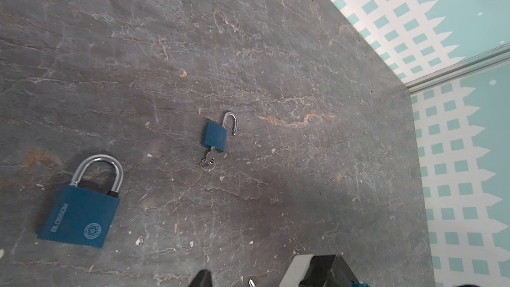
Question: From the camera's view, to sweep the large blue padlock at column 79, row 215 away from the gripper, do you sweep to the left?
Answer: yes

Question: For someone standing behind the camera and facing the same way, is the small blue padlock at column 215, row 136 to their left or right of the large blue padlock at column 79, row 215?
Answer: right

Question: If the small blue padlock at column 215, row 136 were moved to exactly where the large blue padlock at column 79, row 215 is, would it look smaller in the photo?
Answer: no

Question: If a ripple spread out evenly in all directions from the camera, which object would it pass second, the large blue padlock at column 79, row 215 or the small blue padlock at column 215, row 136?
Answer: the small blue padlock

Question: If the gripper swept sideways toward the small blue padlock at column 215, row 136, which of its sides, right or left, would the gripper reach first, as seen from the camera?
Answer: right

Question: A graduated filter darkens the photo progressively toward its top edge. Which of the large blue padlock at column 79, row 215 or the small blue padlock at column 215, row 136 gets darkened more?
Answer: the small blue padlock

